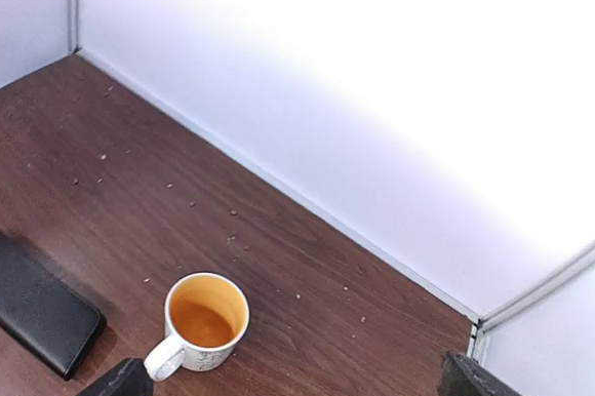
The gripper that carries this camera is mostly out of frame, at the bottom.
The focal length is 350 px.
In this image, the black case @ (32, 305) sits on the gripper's left.
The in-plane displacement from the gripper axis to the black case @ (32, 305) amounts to 32.5cm left and 17.5cm down.
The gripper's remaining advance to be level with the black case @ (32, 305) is 19.3cm.
